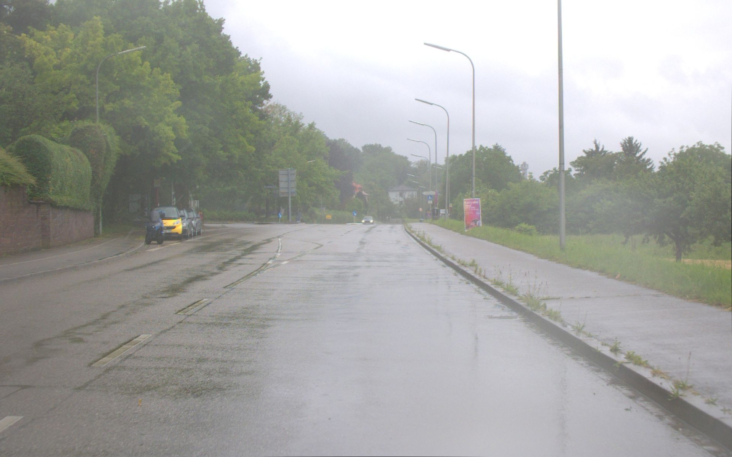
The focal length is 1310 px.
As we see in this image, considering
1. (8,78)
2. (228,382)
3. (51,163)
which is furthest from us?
(8,78)

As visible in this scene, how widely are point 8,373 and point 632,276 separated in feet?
47.0

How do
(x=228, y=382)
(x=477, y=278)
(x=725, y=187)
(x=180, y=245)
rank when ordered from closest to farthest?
(x=228, y=382) → (x=477, y=278) → (x=180, y=245) → (x=725, y=187)

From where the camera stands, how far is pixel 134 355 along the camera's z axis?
514 inches

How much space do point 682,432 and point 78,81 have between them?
56960 millimetres

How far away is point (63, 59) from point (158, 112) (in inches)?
221

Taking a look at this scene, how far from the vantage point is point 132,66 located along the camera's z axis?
62690 mm

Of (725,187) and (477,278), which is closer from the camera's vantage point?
(477,278)

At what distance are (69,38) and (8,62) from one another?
33.2 ft

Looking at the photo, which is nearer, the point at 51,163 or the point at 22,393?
the point at 22,393

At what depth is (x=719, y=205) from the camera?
61.0 meters

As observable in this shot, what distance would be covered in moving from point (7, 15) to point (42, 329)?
163ft

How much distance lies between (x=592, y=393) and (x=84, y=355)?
5272 mm

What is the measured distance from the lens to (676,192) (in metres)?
71.7

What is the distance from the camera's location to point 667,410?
1002 centimetres

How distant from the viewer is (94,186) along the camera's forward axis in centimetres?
5141

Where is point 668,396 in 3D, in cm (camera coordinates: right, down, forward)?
(239, 134, 1021)

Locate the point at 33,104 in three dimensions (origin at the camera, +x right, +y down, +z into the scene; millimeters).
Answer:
(-13485, -4845, 53364)

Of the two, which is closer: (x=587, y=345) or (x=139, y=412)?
(x=139, y=412)

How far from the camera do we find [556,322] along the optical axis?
16.0 metres

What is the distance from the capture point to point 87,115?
66697 mm

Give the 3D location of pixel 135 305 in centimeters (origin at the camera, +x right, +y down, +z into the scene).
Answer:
(-339, 122, 1946)

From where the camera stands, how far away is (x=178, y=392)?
10645mm
